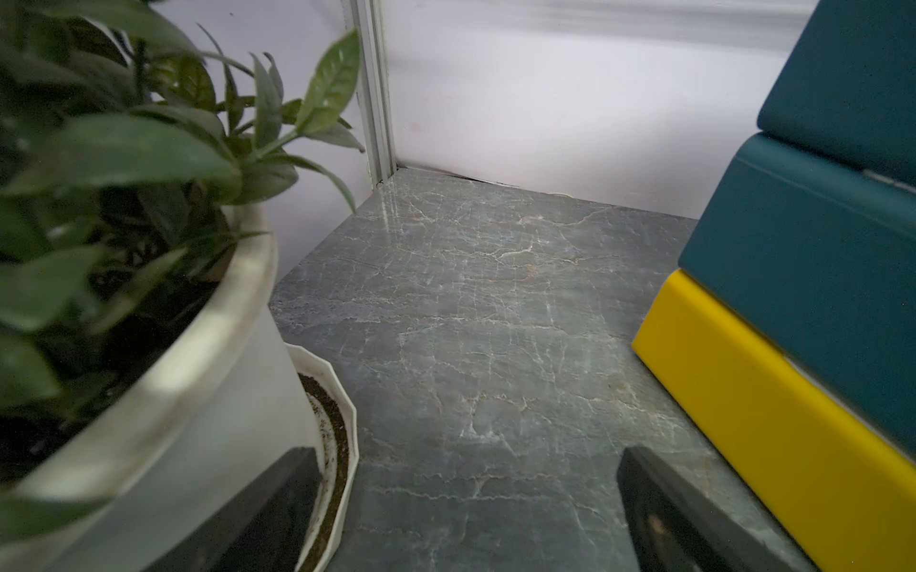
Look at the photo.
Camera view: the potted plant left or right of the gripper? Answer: left
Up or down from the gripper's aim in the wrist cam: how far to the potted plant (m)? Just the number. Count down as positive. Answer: -0.042
